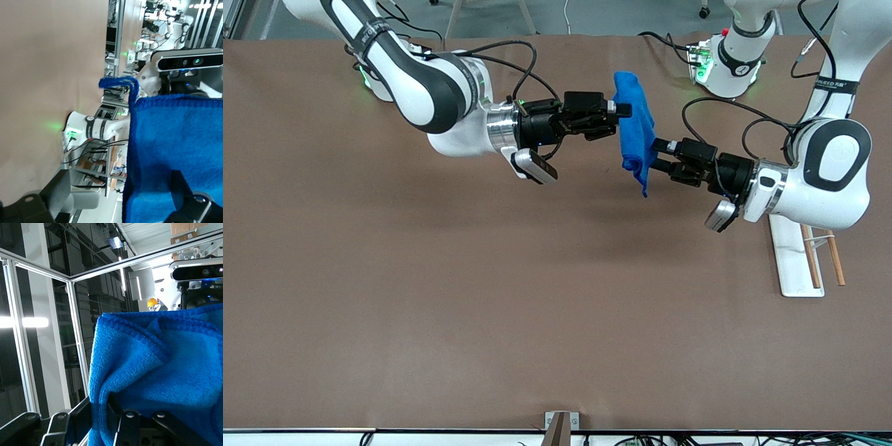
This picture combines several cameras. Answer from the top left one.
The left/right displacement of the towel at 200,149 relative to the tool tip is 0.066 meters to the right.
